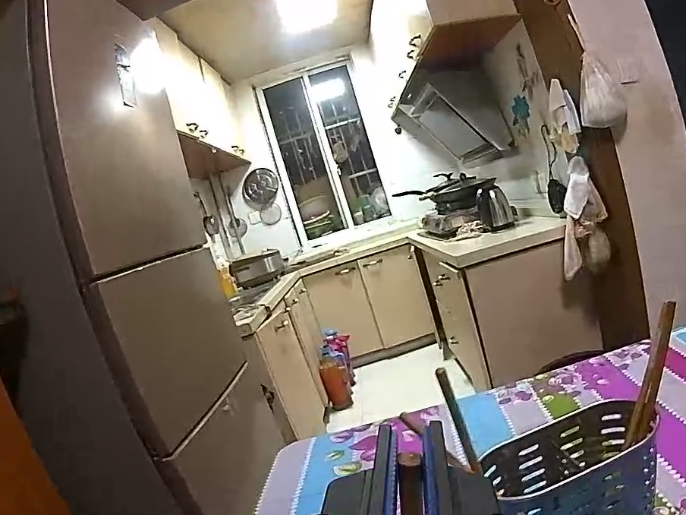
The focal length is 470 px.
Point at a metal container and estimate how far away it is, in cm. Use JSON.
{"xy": [262, 267], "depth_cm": 296.2}
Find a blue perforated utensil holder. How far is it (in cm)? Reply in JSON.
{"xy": [612, 491], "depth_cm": 30.3}
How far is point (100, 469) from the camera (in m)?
0.78
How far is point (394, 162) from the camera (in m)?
3.56
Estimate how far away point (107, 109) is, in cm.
79.4
